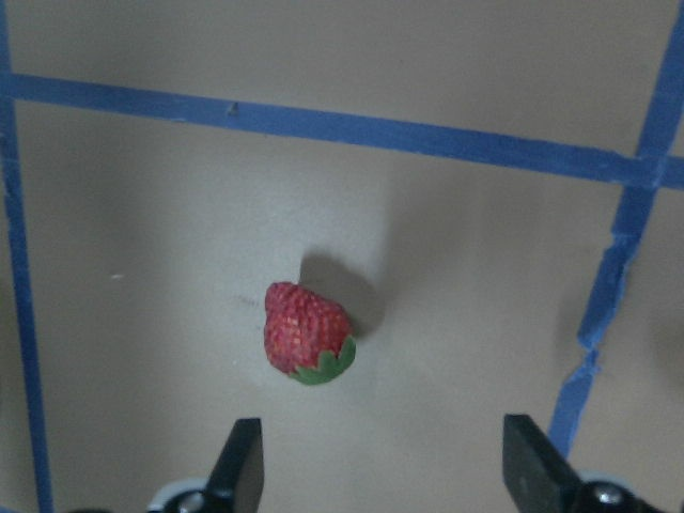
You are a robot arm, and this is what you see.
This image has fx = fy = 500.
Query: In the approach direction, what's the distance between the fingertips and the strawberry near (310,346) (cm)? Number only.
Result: 1.7
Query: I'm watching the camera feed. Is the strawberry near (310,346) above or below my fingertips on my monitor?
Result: above
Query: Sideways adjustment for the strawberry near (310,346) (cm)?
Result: left 2.4
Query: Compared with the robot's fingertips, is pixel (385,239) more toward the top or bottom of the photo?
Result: top
